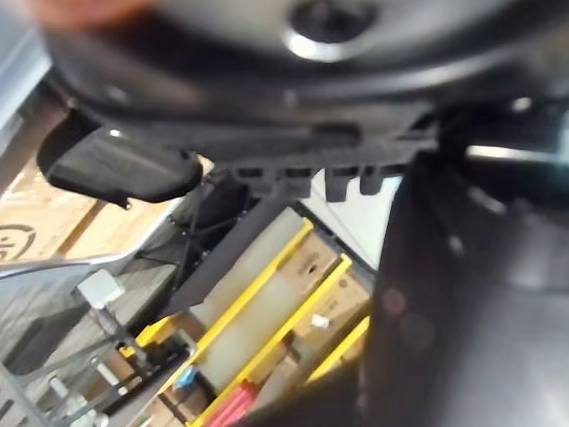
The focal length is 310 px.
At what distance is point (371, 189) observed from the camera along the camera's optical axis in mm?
95

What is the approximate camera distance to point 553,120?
4.4 cm

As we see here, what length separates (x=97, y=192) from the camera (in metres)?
0.47

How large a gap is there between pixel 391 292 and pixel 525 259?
22mm

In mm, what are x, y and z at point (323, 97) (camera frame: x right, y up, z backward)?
(6, 17, -45)

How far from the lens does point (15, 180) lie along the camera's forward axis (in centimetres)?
41.2

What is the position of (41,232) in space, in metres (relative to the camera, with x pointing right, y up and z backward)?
(-0.354, -0.028, -0.484)

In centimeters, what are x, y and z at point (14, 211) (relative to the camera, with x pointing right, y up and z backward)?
(-35.1, 0.2, -43.4)

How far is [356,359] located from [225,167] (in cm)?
7.8

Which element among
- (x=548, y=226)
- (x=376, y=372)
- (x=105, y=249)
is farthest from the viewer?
(x=105, y=249)

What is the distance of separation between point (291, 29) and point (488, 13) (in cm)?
2.5

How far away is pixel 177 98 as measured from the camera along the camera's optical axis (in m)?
0.05

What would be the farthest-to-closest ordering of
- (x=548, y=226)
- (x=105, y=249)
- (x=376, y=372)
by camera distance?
(x=105, y=249) → (x=376, y=372) → (x=548, y=226)

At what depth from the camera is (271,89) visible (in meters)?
0.04

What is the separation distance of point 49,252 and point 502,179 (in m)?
0.62

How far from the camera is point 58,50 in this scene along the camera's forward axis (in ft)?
0.16

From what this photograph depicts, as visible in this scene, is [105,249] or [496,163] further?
[105,249]

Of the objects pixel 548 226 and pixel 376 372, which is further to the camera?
pixel 376 372

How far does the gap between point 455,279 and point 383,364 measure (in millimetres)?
25

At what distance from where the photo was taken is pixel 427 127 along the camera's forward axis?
5.1 cm

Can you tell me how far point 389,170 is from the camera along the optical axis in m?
0.08

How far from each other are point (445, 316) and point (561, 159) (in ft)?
0.09
